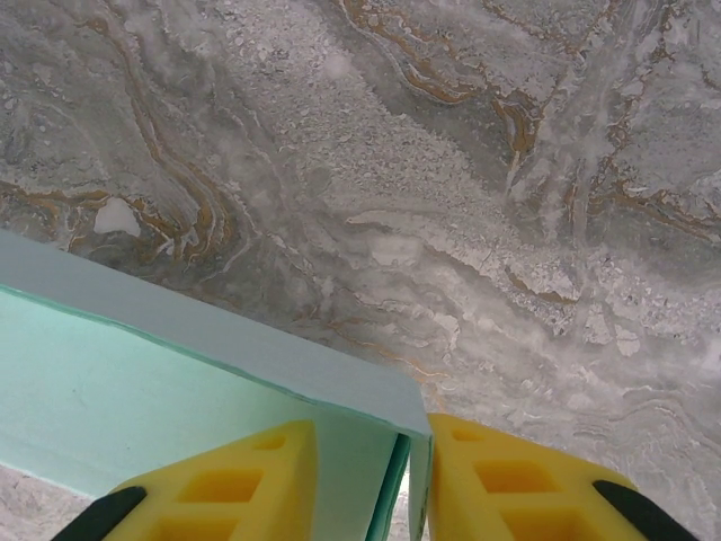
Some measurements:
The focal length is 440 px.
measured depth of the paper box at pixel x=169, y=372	12.4 centimetres
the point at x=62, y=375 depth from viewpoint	12.4 centimetres
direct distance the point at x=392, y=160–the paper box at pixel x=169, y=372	13.9 centimetres
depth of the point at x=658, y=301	21.9 centimetres
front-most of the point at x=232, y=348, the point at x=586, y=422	the point at x=232, y=348
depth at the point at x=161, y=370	12.4 centimetres
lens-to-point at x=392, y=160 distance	21.2 centimetres
